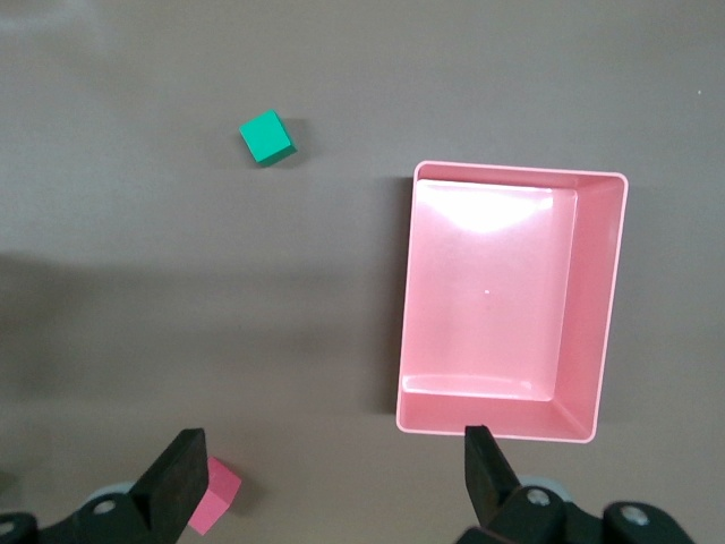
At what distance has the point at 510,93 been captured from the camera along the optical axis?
0.568m

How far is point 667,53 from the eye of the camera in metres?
0.556

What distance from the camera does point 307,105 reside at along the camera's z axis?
57.7 cm

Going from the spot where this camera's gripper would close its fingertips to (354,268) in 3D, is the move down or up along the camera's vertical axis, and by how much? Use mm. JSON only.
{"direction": "up", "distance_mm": 68}

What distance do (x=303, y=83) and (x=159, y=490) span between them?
1.813ft

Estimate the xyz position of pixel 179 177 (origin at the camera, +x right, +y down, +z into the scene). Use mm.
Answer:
(-252, -131, 593)

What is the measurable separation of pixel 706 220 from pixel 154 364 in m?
0.790

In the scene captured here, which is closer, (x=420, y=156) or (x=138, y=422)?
(x=420, y=156)

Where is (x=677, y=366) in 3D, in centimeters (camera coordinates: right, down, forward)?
(44.0, 13.0, 61.0)

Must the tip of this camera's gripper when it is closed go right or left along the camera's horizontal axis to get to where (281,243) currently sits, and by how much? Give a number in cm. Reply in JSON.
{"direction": "left", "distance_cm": 10.4}

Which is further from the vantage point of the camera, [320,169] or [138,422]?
[138,422]

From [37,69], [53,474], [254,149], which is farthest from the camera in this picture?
[53,474]

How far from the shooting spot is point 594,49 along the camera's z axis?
1.830 feet

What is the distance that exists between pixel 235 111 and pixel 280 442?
18.48 inches

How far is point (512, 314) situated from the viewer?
0.606 metres

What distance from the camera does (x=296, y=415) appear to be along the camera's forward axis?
0.634m

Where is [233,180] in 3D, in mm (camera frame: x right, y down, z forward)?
(-178, -126, 592)

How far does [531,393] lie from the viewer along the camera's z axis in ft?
2.031

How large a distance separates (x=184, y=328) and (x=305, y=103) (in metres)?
0.353

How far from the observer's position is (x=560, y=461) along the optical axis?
0.634 m

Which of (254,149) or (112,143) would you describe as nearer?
(254,149)

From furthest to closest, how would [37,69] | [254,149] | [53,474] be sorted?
[53,474], [37,69], [254,149]

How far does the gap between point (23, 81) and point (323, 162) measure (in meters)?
0.416

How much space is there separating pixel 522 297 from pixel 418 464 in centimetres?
28.5

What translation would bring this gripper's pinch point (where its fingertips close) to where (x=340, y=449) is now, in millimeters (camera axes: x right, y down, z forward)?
(-25, 197, 476)

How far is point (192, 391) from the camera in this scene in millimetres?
633

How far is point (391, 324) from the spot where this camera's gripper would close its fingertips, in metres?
0.452
